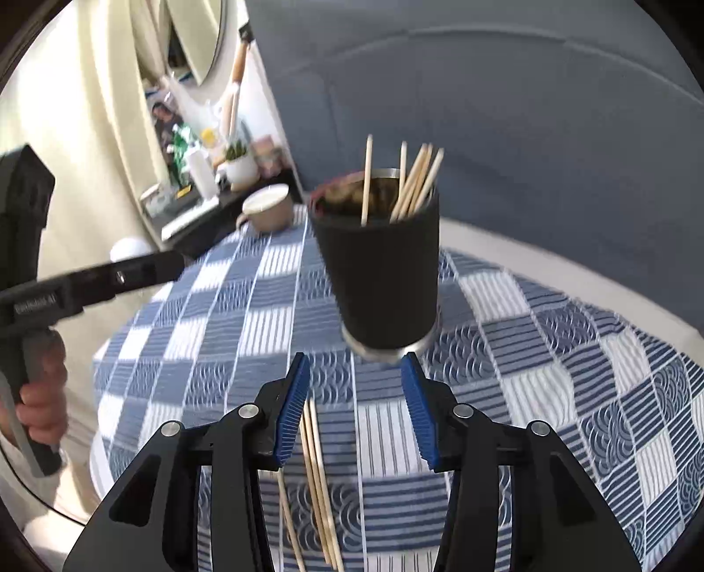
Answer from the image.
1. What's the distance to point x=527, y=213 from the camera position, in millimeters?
315 millimeters
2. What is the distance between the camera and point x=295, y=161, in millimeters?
604 millimeters
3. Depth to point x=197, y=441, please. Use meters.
0.065 meters
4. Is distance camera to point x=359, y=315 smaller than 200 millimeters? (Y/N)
N
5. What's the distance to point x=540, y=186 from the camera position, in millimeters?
274 millimeters
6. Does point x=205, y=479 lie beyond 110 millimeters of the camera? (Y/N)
Y
